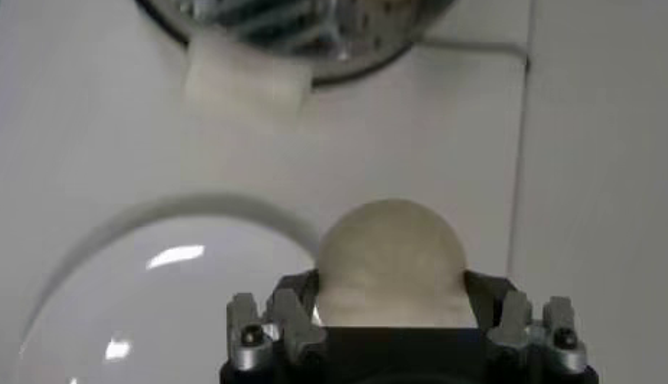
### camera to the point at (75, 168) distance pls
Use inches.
19.1 in.

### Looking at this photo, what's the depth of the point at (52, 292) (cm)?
47.3 cm.

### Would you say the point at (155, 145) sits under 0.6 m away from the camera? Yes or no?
Yes.

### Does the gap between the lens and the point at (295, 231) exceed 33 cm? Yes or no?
Yes.

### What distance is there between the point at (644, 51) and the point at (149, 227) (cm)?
67.3 cm.

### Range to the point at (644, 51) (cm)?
62.1 cm.

